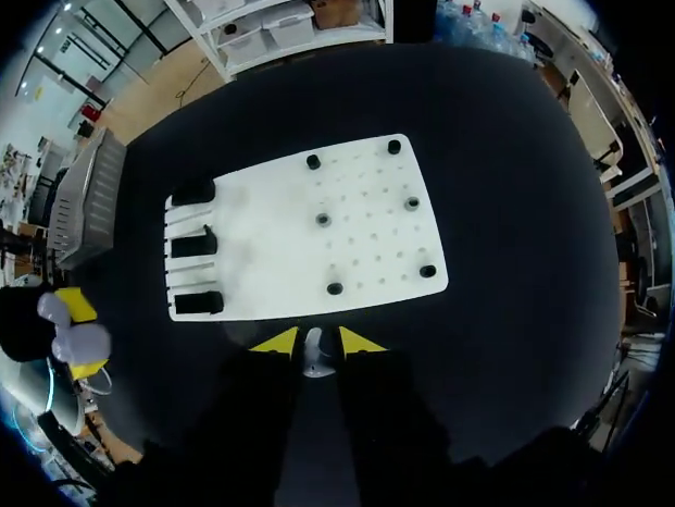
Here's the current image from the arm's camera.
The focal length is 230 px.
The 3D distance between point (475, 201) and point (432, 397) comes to 8 in.
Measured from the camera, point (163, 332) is 9 in away.
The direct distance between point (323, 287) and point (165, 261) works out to 8 in.
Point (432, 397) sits 7 in from the camera.
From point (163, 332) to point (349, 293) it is 9 in.
